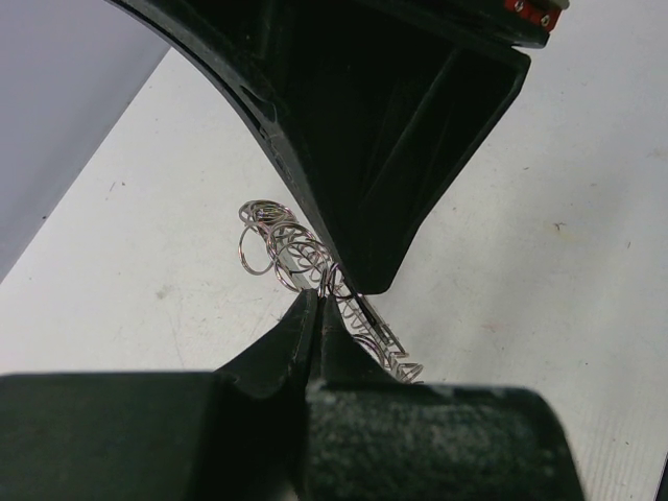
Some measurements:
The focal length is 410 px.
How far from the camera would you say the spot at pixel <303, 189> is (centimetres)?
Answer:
10.6 centimetres
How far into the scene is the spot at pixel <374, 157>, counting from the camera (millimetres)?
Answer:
103 millimetres
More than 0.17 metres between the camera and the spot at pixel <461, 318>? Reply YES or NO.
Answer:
YES
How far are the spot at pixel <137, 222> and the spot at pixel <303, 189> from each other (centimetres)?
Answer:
45.5 centimetres
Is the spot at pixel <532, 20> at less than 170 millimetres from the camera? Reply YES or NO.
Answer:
YES
